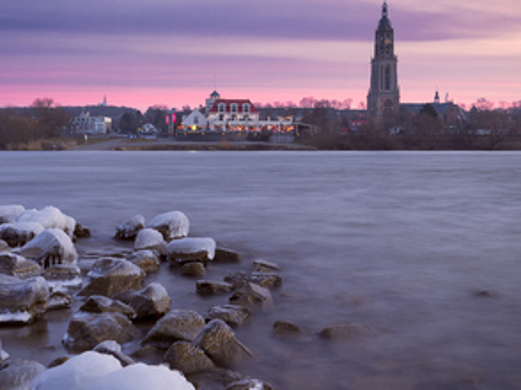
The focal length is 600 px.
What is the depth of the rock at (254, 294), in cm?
541.0
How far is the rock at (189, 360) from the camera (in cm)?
380.7
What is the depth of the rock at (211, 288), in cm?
582.4
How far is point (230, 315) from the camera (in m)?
4.88
